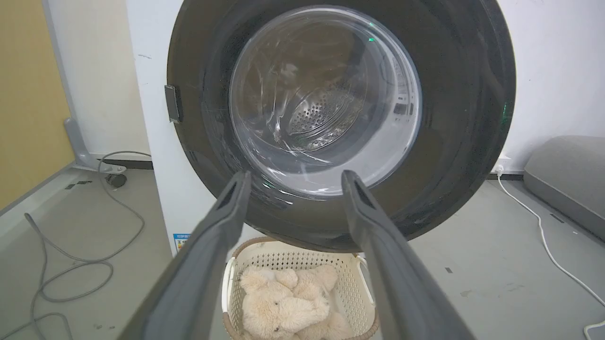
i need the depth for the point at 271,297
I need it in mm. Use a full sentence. Looking through the camera, the point at 271,297 is about 451 mm away.
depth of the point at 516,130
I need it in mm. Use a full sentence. The camera is separated from the point at 516,130 by 1135 mm.
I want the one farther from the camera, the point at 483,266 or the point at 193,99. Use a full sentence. As for the point at 483,266 and the point at 193,99, the farther away is the point at 483,266.
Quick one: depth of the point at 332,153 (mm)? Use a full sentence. The estimated depth of the point at 332,153 from the camera is 533 mm.
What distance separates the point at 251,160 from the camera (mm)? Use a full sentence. The distance from the camera to the point at 251,160 comes out to 489 mm.
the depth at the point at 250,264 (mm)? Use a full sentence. Seen from the camera, the point at 250,264 lies at a depth of 559 mm.
